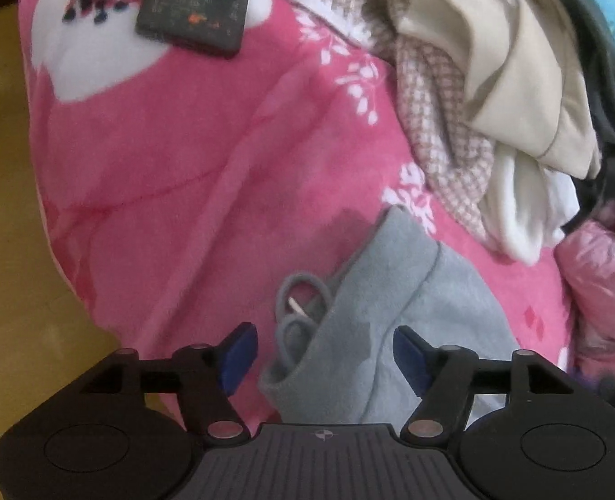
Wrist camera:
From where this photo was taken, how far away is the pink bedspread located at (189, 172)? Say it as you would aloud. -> seventeen centimetres
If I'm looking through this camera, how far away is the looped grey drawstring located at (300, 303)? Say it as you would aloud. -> nineteen centimetres
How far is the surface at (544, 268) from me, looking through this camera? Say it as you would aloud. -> fifty-six centimetres
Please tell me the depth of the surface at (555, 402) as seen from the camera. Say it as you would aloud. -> six centimetres
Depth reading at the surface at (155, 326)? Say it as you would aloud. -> sixteen centimetres
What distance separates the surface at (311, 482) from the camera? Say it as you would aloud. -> five centimetres
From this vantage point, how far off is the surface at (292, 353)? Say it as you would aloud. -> sixteen centimetres
